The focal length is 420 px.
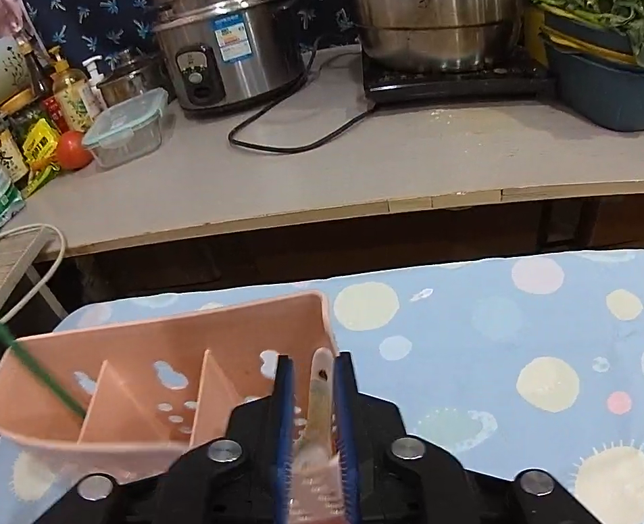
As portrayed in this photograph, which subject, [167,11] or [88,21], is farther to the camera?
[88,21]

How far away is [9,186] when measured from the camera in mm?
599

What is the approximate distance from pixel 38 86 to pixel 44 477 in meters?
0.86

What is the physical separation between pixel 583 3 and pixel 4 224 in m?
0.94

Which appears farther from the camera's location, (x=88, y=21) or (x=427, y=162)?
(x=88, y=21)

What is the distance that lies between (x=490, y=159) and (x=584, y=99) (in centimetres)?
19.3

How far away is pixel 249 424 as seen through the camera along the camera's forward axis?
88 mm

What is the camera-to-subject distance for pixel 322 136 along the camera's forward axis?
0.54m

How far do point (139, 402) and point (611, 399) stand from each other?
30.3 centimetres

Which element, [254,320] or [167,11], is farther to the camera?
[167,11]

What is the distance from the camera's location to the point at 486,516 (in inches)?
2.42

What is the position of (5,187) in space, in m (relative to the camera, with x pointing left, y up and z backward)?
(0.569, 0.136, -0.588)

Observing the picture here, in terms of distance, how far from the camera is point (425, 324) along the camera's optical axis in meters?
0.32

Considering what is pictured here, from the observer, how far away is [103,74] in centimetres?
85.0

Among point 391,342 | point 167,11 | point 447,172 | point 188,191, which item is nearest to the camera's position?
point 391,342

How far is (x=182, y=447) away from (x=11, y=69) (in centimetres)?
109.8

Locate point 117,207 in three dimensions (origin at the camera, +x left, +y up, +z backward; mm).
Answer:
(278, 74, -519)

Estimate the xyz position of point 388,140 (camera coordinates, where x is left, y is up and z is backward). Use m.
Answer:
(-0.083, 0.149, -0.496)

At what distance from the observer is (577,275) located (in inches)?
12.48

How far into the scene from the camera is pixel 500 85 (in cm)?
50.6

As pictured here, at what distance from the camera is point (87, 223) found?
50.8 cm

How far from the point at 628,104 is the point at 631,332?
317 millimetres

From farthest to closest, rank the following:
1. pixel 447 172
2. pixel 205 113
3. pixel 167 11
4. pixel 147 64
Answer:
pixel 147 64 > pixel 205 113 > pixel 167 11 > pixel 447 172
